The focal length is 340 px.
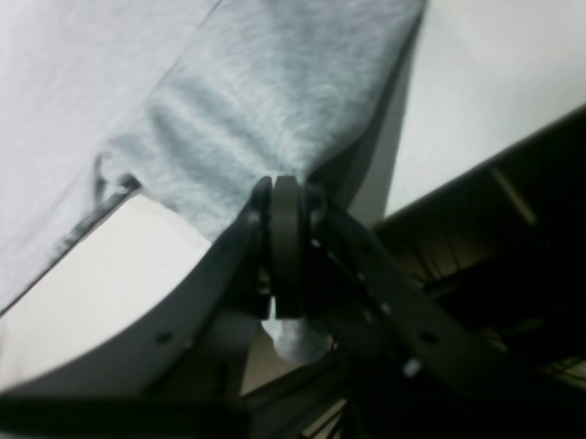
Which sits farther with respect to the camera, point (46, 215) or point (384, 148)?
point (46, 215)

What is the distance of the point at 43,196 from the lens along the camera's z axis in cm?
28.6

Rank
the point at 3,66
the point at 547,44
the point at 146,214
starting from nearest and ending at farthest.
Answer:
the point at 547,44
the point at 146,214
the point at 3,66

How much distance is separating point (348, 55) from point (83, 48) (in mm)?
245

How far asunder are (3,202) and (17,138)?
6.1cm

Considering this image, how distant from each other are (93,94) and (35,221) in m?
0.12

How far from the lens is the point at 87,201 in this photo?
24.0 cm

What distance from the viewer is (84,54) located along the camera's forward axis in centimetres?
27.0

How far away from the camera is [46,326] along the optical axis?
0.27 meters

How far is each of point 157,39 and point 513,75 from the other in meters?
0.20

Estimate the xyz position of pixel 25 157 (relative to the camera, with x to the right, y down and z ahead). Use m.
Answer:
(-0.236, -0.055, 0.313)

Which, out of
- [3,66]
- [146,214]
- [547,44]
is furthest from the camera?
[3,66]

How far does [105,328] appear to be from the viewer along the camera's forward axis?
22.4cm

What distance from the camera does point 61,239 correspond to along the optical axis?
263 millimetres

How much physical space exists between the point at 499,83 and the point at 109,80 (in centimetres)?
24.2

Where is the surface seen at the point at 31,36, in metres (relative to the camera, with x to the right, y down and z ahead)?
(-0.248, -0.175, 0.333)

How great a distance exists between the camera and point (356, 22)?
0.13 m

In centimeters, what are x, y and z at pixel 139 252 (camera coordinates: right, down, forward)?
(-9.3, 2.0, 21.0)

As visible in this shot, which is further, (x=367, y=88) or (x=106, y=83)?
(x=106, y=83)

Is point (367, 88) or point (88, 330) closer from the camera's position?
point (367, 88)

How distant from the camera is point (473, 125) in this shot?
11.3 cm

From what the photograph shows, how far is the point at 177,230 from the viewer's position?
0.19 m

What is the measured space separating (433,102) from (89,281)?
9.49 inches
